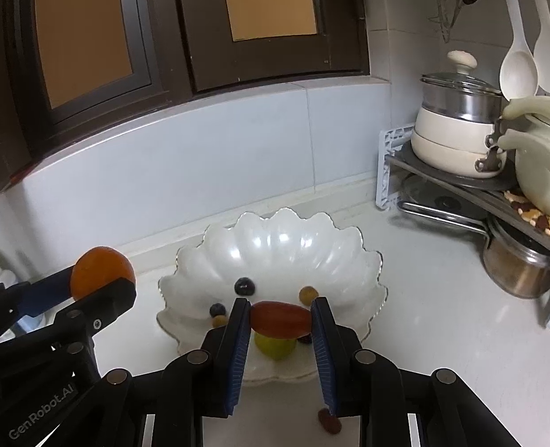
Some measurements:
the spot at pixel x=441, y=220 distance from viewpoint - 0.369 meters.
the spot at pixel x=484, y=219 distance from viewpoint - 0.354 meters.
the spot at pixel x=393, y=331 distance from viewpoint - 0.304 meters.
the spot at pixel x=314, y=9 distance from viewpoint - 0.415 meters.
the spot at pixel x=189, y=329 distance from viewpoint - 0.307 meters.
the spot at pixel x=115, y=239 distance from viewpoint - 0.427 meters.
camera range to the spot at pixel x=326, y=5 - 0.395 meters.
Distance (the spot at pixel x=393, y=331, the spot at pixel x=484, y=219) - 0.248 meters.
